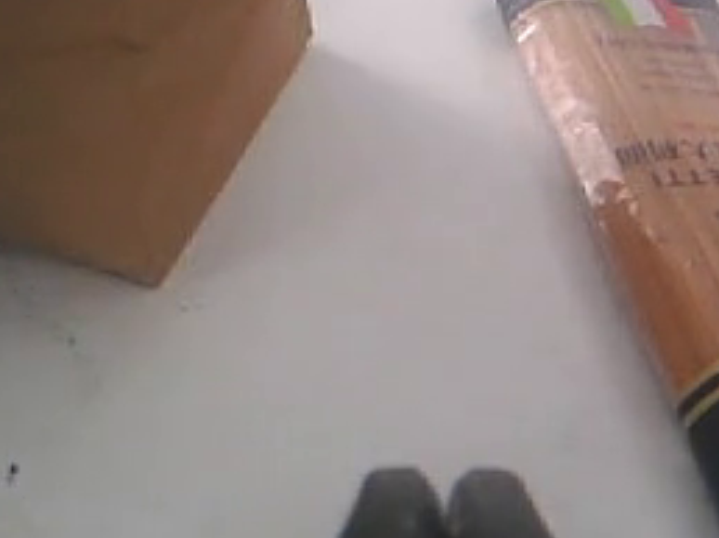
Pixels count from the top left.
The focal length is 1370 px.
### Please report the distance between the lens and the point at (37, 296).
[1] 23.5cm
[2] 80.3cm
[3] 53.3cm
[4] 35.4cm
[4] 35.4cm

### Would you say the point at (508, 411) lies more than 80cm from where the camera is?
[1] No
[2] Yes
[1] No

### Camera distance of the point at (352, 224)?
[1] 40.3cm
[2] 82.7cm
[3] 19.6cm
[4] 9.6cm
[1] 40.3cm

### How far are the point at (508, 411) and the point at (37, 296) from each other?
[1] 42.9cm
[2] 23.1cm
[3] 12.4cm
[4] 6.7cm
[3] 12.4cm

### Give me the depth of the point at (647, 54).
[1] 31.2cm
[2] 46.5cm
[2] 46.5cm

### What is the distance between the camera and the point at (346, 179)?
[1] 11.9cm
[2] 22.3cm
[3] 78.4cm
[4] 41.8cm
[4] 41.8cm

